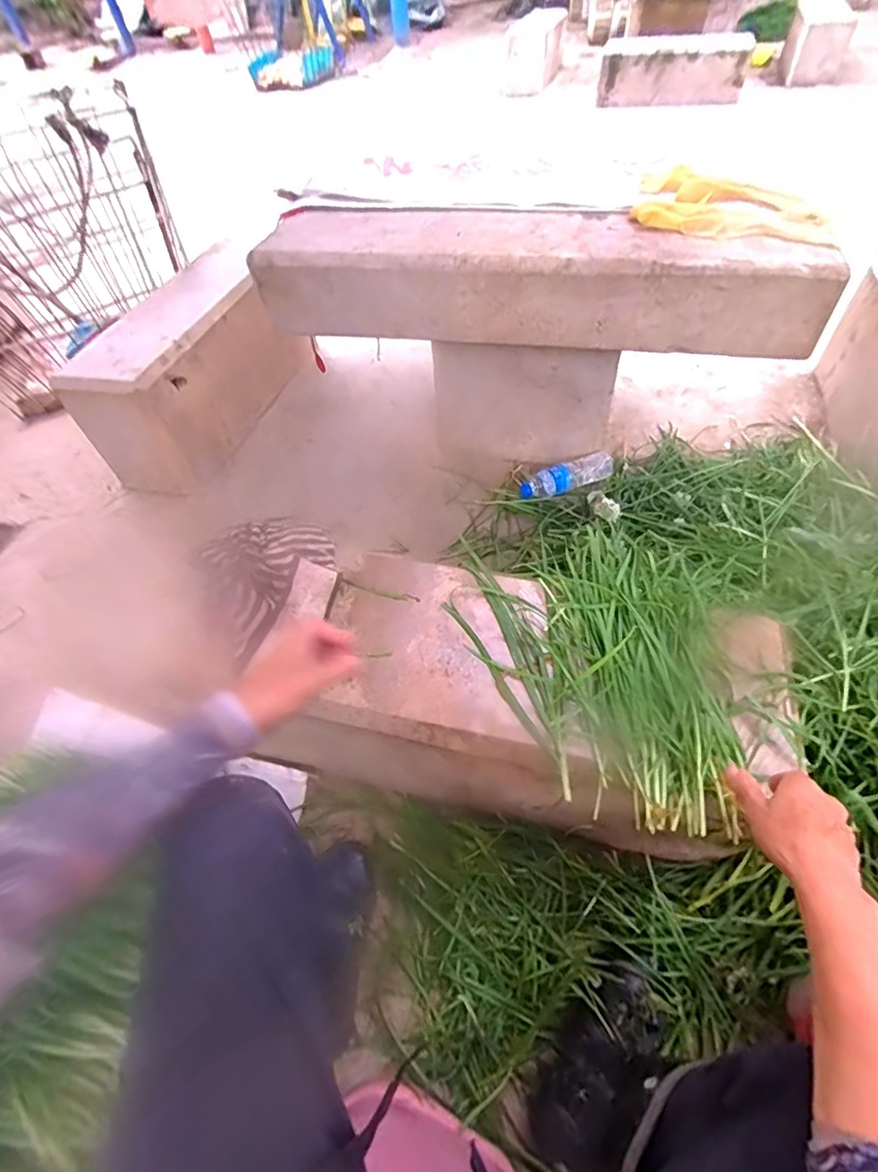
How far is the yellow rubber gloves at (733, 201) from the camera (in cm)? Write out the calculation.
Edge pixels: (628, 209), (837, 236)
Physical size ≈ 30.8 cm
Size in the image = √((837 - 628)² + (236 - 209)²) = 211 px
Focal length ≈ 510 px
Distance from the camera = focal length · physical size / size in the image = 510 · 30.8 / 211 = 74.4 cm
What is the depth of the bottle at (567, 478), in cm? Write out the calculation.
Edge pixels: (519, 493), (613, 462)
Physical size ≈ 23.0 cm
Size in the image = √((613 - 519)² + (493 - 462)²) = 99 px
Distance from the camera = focal length · physical size / size in the image = 510 · 23.0 / 99 = 118.5 cm
